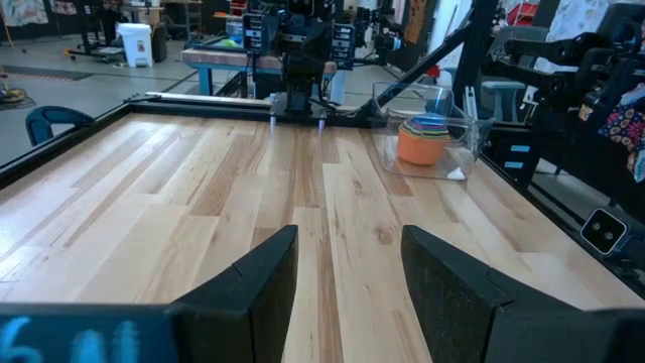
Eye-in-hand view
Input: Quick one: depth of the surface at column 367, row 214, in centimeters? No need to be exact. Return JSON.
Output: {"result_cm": 43}
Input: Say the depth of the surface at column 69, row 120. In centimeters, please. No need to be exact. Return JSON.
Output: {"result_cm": 55}
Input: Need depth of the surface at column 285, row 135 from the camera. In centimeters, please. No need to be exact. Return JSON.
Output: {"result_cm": 67}
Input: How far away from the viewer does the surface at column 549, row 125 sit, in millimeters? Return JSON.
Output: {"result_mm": 794}
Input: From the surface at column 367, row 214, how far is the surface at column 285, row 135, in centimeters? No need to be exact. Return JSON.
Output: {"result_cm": 31}
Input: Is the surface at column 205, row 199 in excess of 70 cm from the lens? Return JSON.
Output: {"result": false}
